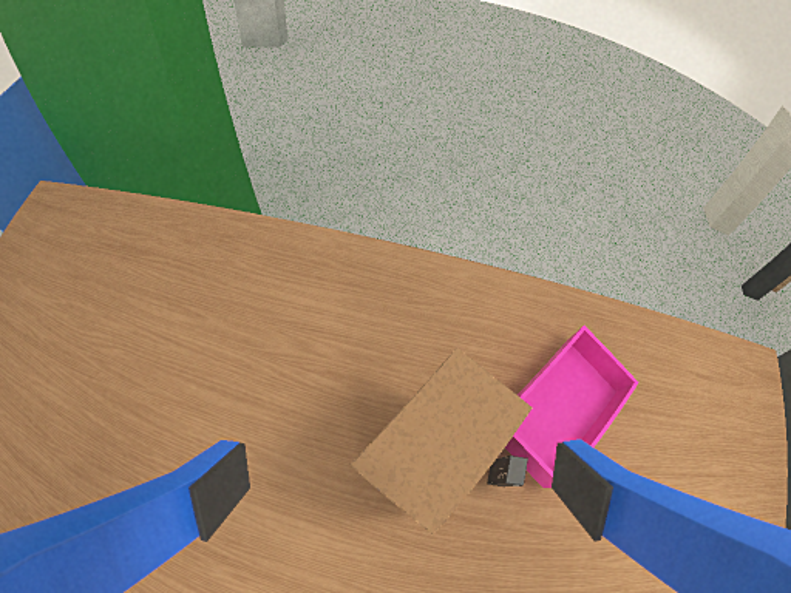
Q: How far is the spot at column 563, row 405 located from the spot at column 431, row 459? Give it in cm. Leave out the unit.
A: 21.8
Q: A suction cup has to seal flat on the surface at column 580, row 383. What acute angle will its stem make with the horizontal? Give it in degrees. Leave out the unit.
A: 90
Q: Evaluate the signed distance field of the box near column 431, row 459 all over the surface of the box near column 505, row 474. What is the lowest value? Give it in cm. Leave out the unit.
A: 2.6
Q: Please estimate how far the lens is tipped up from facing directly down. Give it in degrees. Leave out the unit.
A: 29
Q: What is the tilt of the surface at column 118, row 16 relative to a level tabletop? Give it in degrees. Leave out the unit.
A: 90
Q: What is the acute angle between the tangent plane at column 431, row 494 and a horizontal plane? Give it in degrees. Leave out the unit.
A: 0
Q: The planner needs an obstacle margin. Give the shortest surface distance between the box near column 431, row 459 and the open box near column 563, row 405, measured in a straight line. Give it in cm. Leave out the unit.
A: 1.6
